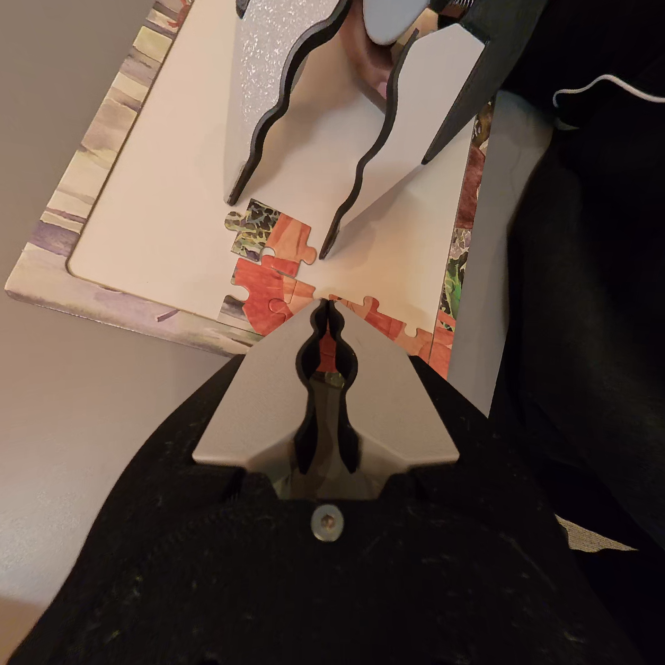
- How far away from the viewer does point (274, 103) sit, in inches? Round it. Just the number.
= 4
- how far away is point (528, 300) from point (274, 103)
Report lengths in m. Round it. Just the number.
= 0.19
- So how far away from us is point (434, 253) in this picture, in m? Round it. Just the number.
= 0.19
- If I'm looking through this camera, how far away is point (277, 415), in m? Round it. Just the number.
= 0.08
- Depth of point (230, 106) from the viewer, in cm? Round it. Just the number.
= 11
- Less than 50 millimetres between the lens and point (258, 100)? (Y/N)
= N
